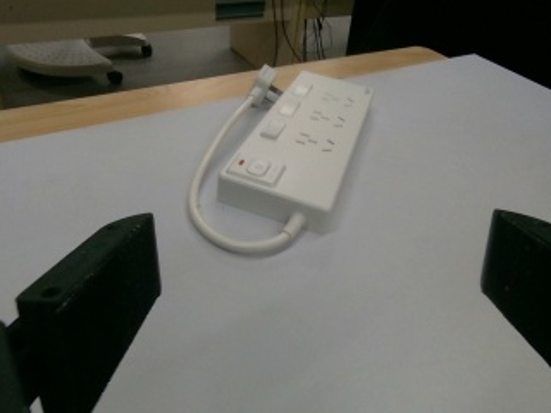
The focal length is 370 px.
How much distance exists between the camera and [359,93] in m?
0.40

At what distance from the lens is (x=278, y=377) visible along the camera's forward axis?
0.19m

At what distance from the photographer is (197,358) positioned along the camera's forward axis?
0.20 meters

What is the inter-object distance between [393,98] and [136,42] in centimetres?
189.7

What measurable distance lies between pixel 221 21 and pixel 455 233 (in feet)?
4.61

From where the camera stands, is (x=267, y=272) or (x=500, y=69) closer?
(x=267, y=272)

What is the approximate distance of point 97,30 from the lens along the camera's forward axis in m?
1.25

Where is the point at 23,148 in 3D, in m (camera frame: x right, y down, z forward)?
(-0.209, -0.048, 0.309)

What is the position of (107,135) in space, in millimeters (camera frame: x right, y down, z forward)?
(-151, -65, 336)

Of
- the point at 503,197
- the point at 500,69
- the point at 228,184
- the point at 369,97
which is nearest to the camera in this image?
the point at 228,184

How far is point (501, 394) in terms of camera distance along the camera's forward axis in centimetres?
19.8

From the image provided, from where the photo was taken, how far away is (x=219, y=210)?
28.0 centimetres

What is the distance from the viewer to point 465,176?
34.8cm

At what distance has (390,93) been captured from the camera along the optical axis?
464mm

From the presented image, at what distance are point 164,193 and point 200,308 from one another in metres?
0.11

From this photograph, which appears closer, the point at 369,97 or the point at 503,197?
the point at 503,197

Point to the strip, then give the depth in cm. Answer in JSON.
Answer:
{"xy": [298, 147], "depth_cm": 30.8}

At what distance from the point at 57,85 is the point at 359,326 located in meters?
1.88
